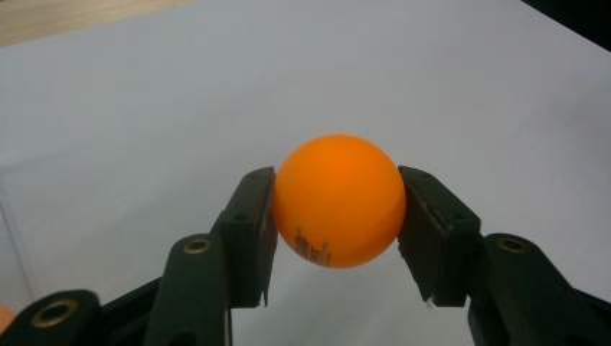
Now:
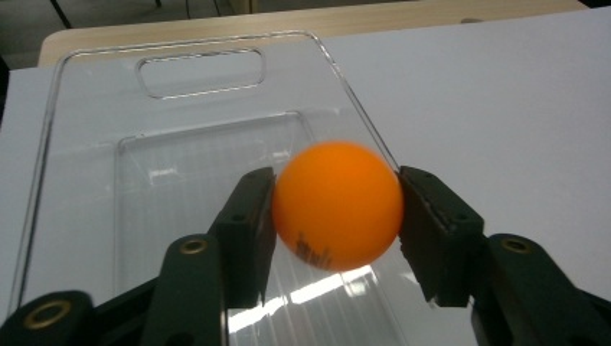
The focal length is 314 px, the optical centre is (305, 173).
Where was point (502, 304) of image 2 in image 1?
on the gripper
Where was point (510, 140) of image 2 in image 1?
[308, 133]
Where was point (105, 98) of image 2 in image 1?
out of view
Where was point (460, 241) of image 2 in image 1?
on the gripper
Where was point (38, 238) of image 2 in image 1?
out of view
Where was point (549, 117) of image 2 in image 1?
[355, 90]
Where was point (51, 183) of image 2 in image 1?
out of view
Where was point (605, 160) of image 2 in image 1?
[413, 132]
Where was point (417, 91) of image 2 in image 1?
[188, 91]
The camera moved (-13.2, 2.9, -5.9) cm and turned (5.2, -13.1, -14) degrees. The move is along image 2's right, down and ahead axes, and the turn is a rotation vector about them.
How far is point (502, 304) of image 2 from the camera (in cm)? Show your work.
Same point in image 1: it moves with the camera, so can't triangulate
Depth: about 5.9 cm
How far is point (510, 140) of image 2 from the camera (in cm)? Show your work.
Same point in image 1: (308, 133)
Lens distortion: small
With the camera's turn undone = (308, 133) rotated by (-5.2, 13.1, 14) degrees = (387, 172)
Parallax in x = 387 - 510 = -123 px
Pixels from centre = 387 - 305 = 82 px
Depth = (focal length * move right - pixels from centre * move ahead) / parallax = (314 * (-13.2) - 82 * (-5.9)) / (-123) = (-4144.8 - (-483.8)) / (-123) = -3661 / (-123) = 29.8 cm
